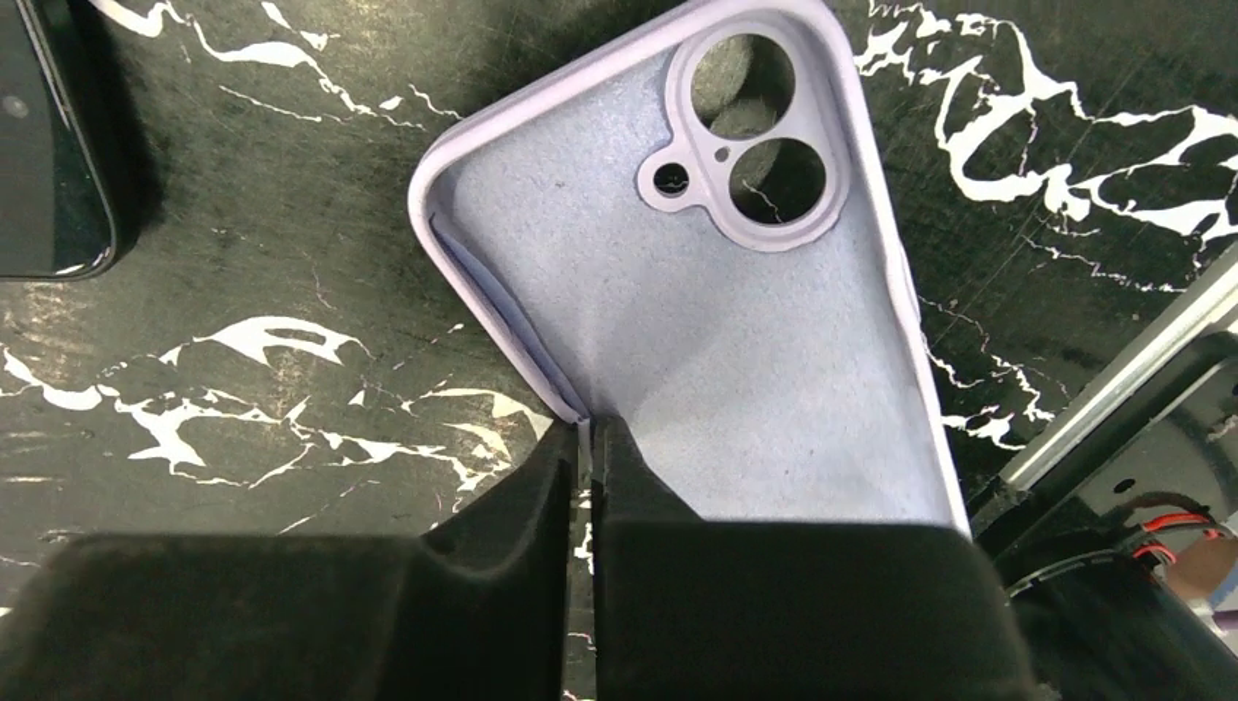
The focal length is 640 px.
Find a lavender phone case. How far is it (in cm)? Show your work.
Position in the image: (702, 322)
Opposite edges: (504, 351), (901, 248)
Apparent span = √((901 − 504)² + (351 − 248)²) = 410 px
Actual span ≈ 8.4 cm
Distance = focal length × actual span / apparent span = 640 × 8.4 / 410 = 13.1 cm
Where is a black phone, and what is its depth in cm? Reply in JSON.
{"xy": [62, 174], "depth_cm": 9.6}
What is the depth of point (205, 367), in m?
0.130
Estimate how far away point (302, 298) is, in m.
0.125
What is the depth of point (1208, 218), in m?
0.146
